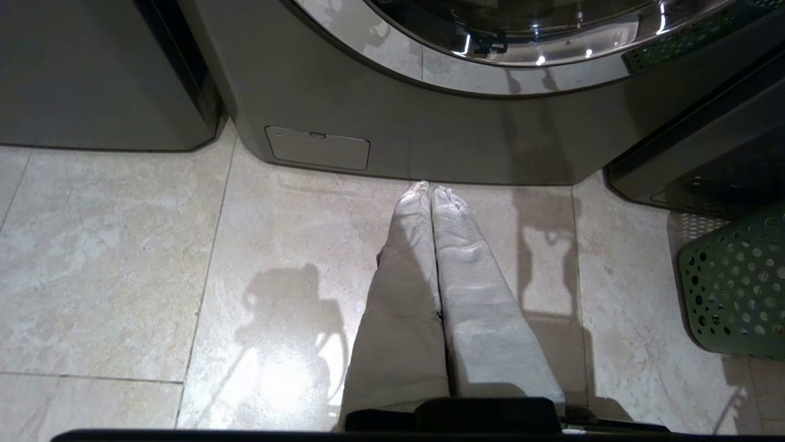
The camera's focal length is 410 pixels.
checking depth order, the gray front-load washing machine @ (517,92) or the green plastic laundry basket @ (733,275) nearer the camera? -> the gray front-load washing machine
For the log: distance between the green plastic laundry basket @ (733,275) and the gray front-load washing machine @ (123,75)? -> 947 mm
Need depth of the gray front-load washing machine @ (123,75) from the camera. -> 517 mm
